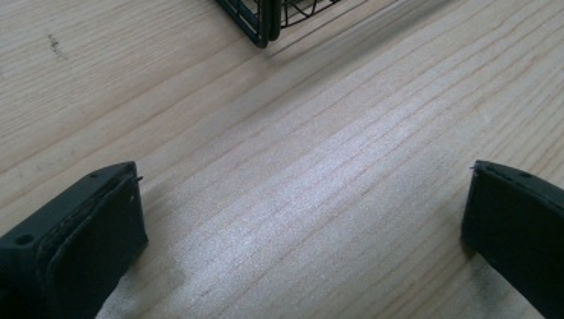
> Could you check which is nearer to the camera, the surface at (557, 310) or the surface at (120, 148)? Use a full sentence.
Between the surface at (557, 310) and the surface at (120, 148), the one closer to the camera is the surface at (557, 310).
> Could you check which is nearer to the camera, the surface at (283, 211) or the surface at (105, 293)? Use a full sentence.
Between the surface at (283, 211) and the surface at (105, 293), the one closer to the camera is the surface at (105, 293).
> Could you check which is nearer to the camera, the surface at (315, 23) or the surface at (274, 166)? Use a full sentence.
Between the surface at (315, 23) and the surface at (274, 166), the one closer to the camera is the surface at (274, 166).
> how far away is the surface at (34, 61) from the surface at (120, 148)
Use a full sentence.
The 3D distance between the surface at (120, 148) and the surface at (34, 61) comes to 54 mm.
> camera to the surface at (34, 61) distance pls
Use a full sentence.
In this image, the depth of the surface at (34, 61) is roughly 120 mm.
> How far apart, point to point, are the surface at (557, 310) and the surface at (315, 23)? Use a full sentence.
Going straight from the surface at (557, 310) to the surface at (315, 23) covers 115 mm.
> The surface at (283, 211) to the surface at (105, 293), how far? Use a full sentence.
A straight line from the surface at (283, 211) to the surface at (105, 293) would be 51 mm long.
